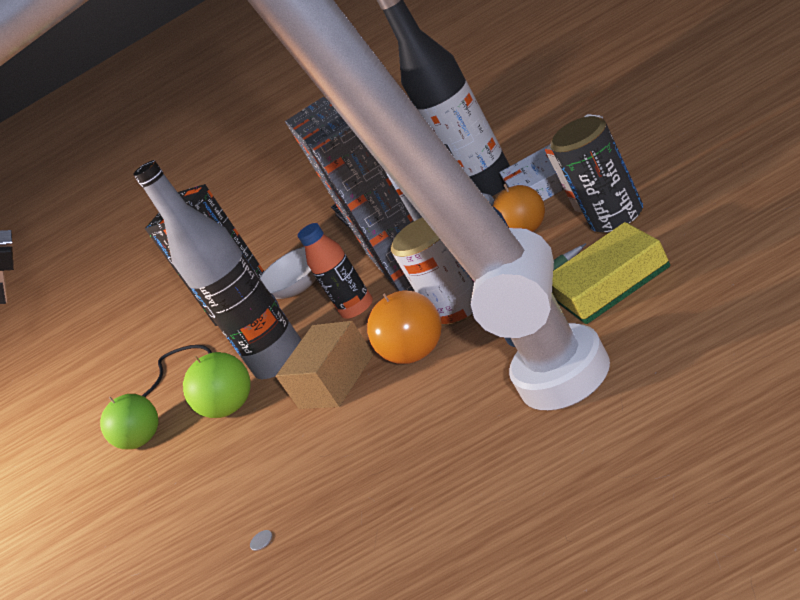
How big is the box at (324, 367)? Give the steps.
Physical span ≈ 11.3 cm
Opposite edges: (297, 405), (354, 326)
Apparent span = √((354 − 297)² + (405 − 326)²) = 97 px
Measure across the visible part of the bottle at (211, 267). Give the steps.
Physical span ≈ 7.2 cm
Opposite edges: (189, 284), (238, 249)
Apparent span = √((238 − 189)² + (284 − 249)²) = 60 px
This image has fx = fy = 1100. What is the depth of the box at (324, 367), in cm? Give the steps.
Distance from the camera = focal length × physical span / apparent span = 1100 × 11.3 / 97 = 128.1 cm
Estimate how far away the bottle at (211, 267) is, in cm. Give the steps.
Distance from the camera = focal length × physical span / apparent span = 1100 × 7.2 / 60 = 132.0 cm
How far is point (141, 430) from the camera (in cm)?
137.2
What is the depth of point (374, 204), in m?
1.322
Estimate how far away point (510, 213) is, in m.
1.318
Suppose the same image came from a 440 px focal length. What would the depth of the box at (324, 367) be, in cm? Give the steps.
Distance from the camera = focal length × physical span / apparent span = 440 × 11.3 / 97 = 51.3 cm
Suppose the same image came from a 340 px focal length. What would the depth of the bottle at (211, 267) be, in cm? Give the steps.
Distance from the camera = focal length × physical span / apparent span = 340 × 7.2 / 60 = 40.8 cm
